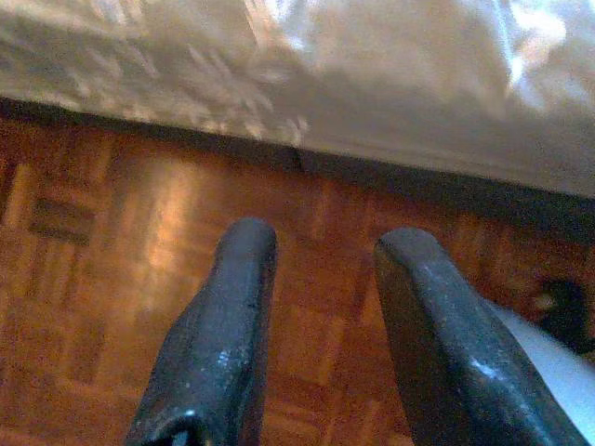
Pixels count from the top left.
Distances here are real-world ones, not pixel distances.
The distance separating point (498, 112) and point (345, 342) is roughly 52.7cm.
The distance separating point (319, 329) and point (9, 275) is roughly 66.6cm.
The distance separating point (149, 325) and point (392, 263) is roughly 75.4cm.
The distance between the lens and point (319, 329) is 69.9cm.
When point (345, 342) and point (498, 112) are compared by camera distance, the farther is point (345, 342).
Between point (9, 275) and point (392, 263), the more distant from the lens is point (9, 275).
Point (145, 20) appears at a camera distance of 27.4cm.
